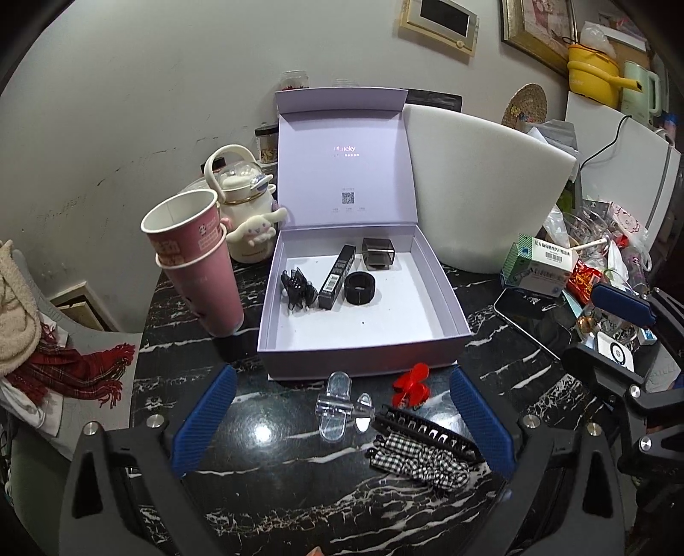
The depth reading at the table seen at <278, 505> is 178 mm.
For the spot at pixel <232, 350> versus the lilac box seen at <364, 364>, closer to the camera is the lilac box seen at <364, 364>.
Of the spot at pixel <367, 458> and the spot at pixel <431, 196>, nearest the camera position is the spot at pixel <367, 458>.
